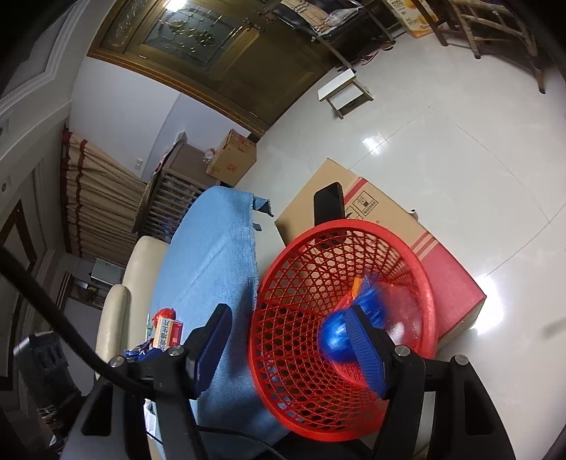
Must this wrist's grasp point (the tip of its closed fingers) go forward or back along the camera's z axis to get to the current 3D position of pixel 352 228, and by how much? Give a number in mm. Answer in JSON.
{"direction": "forward", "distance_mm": 92}

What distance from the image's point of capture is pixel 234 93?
1.880 m

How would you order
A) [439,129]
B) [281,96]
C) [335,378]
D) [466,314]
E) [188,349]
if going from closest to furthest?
[188,349] < [466,314] < [335,378] < [439,129] < [281,96]

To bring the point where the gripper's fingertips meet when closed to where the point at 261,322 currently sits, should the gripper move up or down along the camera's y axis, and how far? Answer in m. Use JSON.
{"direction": "down", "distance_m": 0.064}

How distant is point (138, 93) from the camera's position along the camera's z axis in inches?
60.00

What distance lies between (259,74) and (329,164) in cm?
210.9

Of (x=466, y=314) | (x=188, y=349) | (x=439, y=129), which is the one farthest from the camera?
(x=439, y=129)

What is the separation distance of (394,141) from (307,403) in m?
1.086

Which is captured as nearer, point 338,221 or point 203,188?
point 338,221

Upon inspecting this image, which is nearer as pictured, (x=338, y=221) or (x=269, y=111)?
(x=338, y=221)

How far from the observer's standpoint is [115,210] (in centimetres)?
262.5

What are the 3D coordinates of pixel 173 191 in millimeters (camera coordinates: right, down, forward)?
(-1188, -604, 2009)

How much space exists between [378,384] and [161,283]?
34.22 inches

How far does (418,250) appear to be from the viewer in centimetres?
27.3

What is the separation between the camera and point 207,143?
227.2 cm

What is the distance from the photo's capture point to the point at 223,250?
0.332m

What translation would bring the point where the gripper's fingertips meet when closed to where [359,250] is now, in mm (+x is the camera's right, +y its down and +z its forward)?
(89, -35, 128)

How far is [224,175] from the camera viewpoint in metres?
2.195

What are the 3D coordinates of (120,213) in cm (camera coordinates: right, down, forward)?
(-264.5, -56.3, 269.6)

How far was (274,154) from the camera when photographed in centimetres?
185.3

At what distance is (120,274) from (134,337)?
154.98 inches

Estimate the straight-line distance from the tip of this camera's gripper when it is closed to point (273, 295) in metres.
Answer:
0.176

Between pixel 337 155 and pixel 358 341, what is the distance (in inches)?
49.26

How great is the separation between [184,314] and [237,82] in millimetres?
2382

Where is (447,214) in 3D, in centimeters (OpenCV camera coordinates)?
(55.6, -11.8, 59.6)

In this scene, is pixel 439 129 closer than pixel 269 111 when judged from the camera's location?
Yes

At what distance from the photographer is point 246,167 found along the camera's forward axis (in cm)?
218.1
